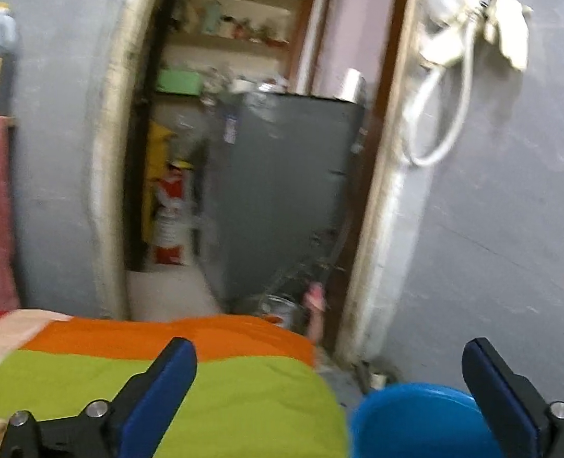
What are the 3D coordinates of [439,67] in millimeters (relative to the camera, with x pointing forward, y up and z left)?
(629, 397, -360)

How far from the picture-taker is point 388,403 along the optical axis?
39.0 cm

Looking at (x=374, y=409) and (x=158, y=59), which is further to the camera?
(x=158, y=59)

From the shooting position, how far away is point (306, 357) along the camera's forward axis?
36.3cm

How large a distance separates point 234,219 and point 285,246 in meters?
0.227

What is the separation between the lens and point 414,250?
90.1 centimetres

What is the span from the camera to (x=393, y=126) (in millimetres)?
807

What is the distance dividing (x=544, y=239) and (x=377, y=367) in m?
0.720

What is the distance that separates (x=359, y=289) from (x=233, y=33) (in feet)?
5.464

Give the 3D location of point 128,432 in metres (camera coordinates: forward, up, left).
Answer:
(0.061, -0.049, 0.040)

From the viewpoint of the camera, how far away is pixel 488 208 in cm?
65.2

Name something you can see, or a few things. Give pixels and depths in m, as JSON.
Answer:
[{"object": "green-and-orange blanket", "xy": [231, 445], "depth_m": 0.202}]

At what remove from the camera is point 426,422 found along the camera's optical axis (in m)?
0.404

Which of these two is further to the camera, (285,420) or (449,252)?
(449,252)

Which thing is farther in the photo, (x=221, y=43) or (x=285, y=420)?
(x=221, y=43)

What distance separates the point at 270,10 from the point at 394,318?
6.353 ft

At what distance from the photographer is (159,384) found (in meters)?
0.082

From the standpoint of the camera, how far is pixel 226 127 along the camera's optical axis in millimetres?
1151
